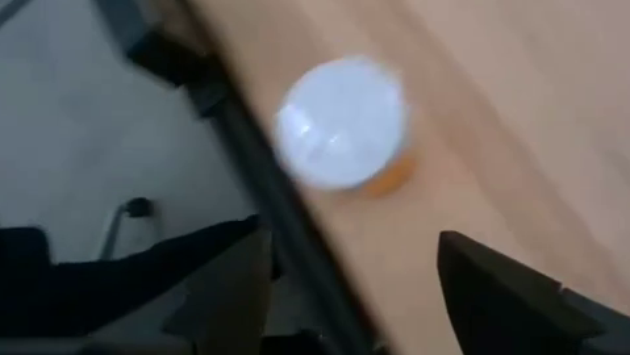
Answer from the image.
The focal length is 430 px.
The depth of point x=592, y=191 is 173mm.
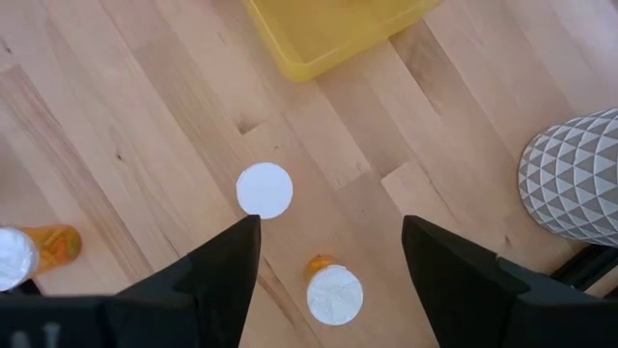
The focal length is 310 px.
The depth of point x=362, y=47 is 312mm.
